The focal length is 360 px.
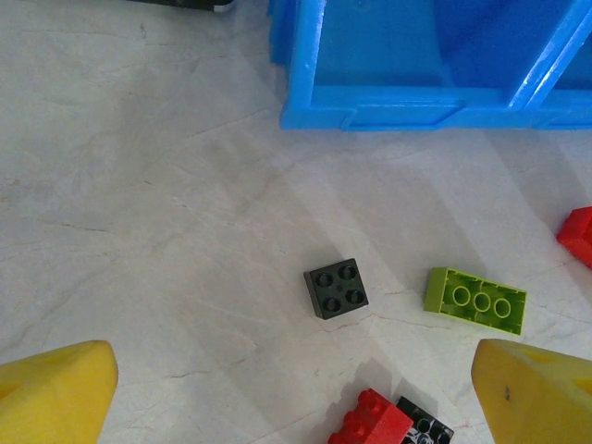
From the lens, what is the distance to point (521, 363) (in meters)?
0.075

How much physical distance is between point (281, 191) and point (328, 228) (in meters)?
0.042

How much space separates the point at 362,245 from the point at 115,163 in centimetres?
17.4

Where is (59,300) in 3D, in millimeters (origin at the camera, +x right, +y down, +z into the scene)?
(-138, 46, 215)

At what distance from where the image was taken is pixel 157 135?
0.240m

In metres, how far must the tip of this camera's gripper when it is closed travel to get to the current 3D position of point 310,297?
0.151

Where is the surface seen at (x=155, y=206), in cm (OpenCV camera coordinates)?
(-8.7, -1.1, 23.3)

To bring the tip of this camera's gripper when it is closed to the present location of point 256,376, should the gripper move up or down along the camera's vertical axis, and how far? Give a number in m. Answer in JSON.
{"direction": "down", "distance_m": 0.062}

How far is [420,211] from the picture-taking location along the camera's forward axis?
268mm

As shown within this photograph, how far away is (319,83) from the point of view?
266 millimetres

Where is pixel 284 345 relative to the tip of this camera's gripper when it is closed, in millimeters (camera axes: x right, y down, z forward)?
(-5, 44, 143)

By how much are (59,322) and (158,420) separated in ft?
0.272

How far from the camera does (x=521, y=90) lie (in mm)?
219

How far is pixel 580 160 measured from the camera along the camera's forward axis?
30.4 cm

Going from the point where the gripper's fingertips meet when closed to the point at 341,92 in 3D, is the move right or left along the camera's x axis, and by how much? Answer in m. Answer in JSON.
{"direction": "right", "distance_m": 0.029}

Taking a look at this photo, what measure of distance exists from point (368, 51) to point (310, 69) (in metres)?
0.116

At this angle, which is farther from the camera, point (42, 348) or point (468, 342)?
point (468, 342)

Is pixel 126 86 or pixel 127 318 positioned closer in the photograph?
pixel 127 318

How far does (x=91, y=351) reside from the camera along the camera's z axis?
3.27 inches

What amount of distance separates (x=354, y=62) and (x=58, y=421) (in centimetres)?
27.5

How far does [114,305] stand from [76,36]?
179 millimetres

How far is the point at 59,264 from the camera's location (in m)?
0.218

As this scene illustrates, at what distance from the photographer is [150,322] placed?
0.730 feet

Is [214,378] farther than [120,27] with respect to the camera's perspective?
No

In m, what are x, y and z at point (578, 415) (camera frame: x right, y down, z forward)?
(0.049, 0.033, 0.061)
